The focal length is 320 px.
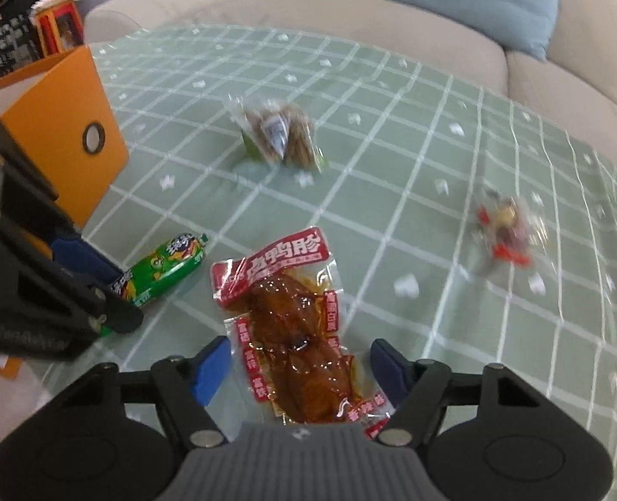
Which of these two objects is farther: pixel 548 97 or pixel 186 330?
pixel 548 97

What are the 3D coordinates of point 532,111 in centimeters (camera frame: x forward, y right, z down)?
(34.8, 32.1, -20.6)

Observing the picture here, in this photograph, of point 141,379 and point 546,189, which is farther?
point 546,189

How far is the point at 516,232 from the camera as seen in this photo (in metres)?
0.173

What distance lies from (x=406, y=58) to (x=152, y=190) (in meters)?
0.389

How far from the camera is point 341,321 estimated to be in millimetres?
169

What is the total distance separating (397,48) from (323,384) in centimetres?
48.6

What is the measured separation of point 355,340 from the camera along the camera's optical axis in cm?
16.3

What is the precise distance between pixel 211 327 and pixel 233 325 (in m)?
0.018

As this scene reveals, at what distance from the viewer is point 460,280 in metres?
0.184

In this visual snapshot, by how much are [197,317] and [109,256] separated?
0.274 feet

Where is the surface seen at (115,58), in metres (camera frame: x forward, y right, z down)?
(0.423, -0.342, -0.354)

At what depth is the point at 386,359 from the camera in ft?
0.358

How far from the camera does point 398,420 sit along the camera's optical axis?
0.198 feet

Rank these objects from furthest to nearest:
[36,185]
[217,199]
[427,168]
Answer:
[427,168] > [217,199] > [36,185]

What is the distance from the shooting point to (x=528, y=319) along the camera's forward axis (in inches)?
6.67

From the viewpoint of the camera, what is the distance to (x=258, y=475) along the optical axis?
1.70 inches

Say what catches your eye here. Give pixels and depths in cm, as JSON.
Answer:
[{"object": "red meat packet", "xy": [294, 328], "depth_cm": 13.5}, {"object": "tablecloth", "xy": [392, 123], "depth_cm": 28.0}]
